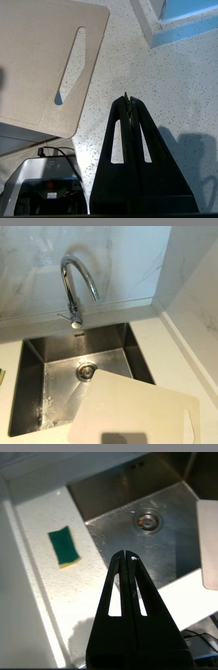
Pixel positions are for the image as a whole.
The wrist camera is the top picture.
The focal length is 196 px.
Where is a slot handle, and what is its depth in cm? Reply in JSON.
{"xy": [72, 66], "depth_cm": 31.7}
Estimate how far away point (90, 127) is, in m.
0.299
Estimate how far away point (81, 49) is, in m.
0.325
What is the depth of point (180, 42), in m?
0.318
